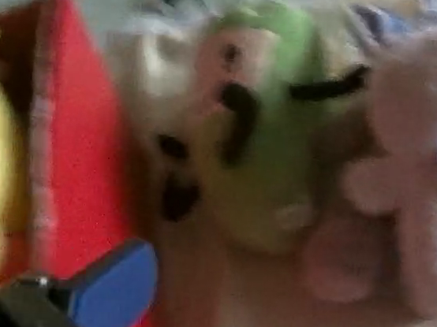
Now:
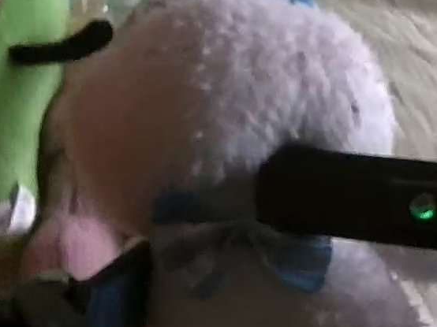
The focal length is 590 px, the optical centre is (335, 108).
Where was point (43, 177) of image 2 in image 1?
[318, 189]
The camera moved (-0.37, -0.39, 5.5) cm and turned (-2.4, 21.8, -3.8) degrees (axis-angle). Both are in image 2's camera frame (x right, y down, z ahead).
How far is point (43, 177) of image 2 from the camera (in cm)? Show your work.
Match in image 1: (318, 189)
Lens distortion: too large to triangulate
Depth ≈ 20.2 cm
